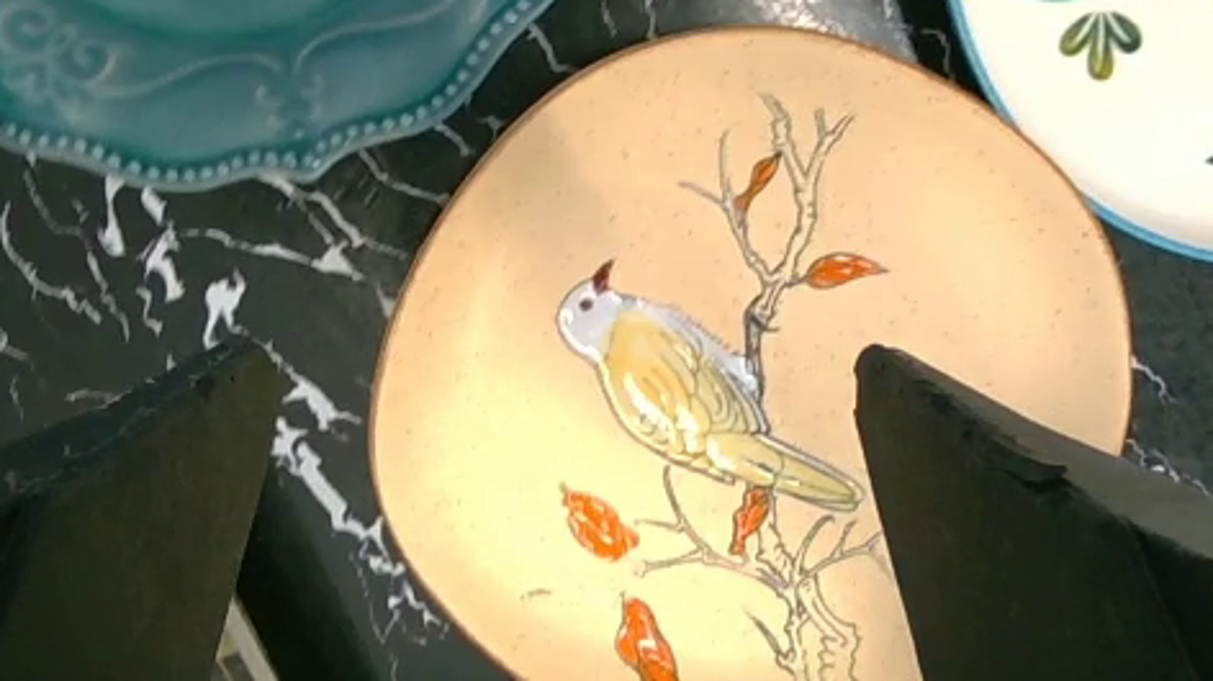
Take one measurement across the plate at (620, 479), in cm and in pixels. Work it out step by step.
Real span ≈ 19.7 cm
Edges: (509, 670), (967, 95)
Span in pixels = sqrt((967 - 509)^2 + (670 - 95)^2) = 735 px
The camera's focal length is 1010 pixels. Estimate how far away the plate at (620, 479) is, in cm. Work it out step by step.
Depth = focal length * real span / span in pixels = 1010 * 19.7 / 735 = 27.1 cm
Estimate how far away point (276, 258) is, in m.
0.281
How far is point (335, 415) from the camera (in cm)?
29.1
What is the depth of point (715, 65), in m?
0.251
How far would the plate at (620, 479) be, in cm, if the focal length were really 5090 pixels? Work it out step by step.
Depth = focal length * real span / span in pixels = 5090 * 19.7 / 735 = 136.4 cm
